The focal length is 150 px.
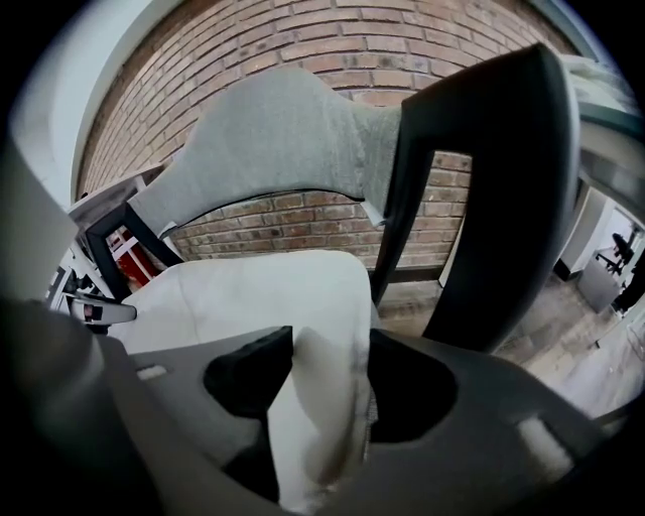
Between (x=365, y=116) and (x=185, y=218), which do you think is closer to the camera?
(x=365, y=116)

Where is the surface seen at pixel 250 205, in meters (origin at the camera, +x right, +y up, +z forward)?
(-0.290, 0.191, 0.540)

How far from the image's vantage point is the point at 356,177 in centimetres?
18.5

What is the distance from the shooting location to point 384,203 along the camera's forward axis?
5.73 inches

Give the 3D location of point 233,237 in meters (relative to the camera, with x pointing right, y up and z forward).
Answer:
(-0.430, 0.080, 0.647)

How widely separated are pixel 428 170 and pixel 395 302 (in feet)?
2.230

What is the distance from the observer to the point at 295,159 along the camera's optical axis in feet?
0.809

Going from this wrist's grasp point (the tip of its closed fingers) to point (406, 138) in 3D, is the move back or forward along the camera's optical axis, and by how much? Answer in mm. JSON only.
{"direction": "back", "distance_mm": 21}

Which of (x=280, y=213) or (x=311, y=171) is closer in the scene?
(x=311, y=171)

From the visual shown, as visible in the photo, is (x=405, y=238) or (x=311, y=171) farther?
(x=311, y=171)

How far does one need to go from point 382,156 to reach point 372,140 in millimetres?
25

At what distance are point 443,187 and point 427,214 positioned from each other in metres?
0.111

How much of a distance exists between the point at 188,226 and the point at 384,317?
3.453 feet

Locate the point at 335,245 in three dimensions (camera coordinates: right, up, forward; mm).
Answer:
(40, 37, 625)

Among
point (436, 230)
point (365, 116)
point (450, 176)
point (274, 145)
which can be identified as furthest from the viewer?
point (436, 230)

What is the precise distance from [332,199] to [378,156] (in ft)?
1.270

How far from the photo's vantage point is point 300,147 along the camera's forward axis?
0.230m

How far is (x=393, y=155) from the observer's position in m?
0.109

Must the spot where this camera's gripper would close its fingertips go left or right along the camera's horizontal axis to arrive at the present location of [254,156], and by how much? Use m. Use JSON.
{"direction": "left", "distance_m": 0.137}

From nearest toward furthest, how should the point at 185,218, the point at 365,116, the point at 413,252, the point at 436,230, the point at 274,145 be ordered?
1. the point at 365,116
2. the point at 274,145
3. the point at 185,218
4. the point at 436,230
5. the point at 413,252

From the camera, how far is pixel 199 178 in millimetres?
261

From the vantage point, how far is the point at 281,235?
2.027 feet

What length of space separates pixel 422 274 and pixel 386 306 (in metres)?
0.248

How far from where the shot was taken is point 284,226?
1.934ft

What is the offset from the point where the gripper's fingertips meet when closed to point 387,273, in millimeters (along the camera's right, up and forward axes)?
(89, 28, 86)

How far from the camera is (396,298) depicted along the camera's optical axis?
66.7 centimetres

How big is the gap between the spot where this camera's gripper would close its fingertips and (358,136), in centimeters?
20.0
